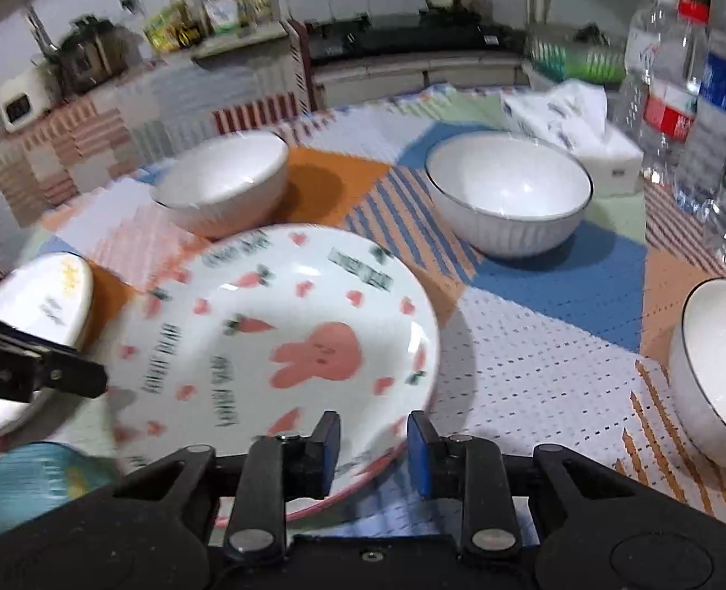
Can you tell how far the point at x=151, y=347 is from the camera?

Roughly 242 mm

checking depth order, the point at x=405, y=9 or the point at x=291, y=323 nearer the camera?

The point at x=291, y=323

Tell me the distance between the camera and the point at x=718, y=242.

Roughly 259 mm

